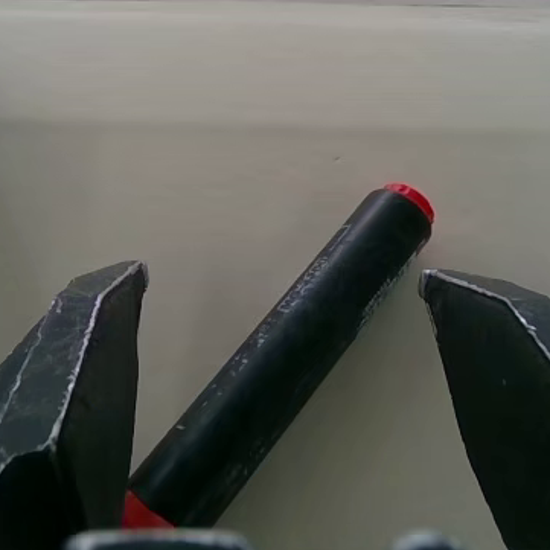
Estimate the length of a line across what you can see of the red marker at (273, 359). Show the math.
Physical size ≈ 1.8 cm
Edge pixels: (249, 339), (313, 392)
Apparent size = √((313 − 249)² + (392 − 339)²) = 83 px
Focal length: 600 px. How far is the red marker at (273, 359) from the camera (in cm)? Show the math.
Depth = focal length × physical size / apparent size = 600 × 1.8 / 83 = 13.0 cm
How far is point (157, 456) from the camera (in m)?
0.12
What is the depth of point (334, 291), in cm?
13.4
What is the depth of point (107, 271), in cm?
9.1
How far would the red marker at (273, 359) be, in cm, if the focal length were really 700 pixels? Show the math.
Depth = focal length × physical size / apparent size = 700 × 1.8 / 83 = 15.2 cm
